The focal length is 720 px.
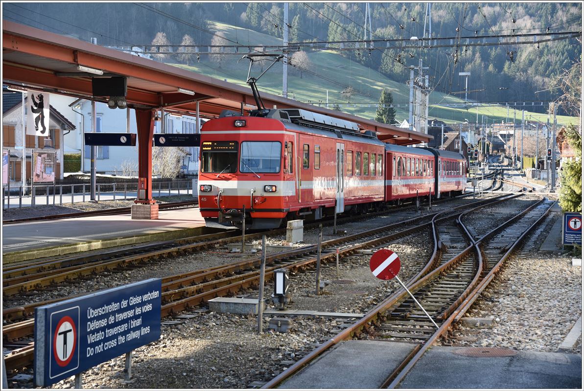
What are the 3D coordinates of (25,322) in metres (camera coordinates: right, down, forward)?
(-3.30, 1.58, 8.96)

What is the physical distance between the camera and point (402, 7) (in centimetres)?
3934

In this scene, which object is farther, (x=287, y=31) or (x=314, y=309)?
(x=287, y=31)

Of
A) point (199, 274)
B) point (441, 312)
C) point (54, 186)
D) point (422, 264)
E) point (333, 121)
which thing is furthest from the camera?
point (54, 186)

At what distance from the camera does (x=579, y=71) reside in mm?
20953

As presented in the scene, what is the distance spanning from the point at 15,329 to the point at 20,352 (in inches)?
41.6

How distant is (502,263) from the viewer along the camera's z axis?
15992mm

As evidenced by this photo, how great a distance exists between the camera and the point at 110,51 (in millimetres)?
17703

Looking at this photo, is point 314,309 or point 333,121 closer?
point 314,309

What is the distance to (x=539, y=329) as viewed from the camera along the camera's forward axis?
9633mm

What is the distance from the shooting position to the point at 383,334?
931cm

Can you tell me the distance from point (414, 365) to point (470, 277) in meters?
7.08

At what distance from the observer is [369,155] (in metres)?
28.8

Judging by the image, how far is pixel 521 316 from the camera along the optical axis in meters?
10.5

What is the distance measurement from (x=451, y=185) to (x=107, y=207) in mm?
25244

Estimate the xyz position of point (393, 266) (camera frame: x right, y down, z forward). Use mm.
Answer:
(1454, 1017, 10352)

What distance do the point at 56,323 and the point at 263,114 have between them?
15.5 m

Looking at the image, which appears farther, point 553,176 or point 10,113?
point 553,176

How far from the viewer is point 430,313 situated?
35.0 feet

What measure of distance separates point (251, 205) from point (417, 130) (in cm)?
3936

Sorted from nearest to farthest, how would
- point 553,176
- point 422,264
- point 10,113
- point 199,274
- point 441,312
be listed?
point 441,312, point 199,274, point 422,264, point 10,113, point 553,176

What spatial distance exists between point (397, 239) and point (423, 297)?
9.66m

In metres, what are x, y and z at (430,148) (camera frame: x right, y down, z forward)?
(8.48, -2.89, 44.34)
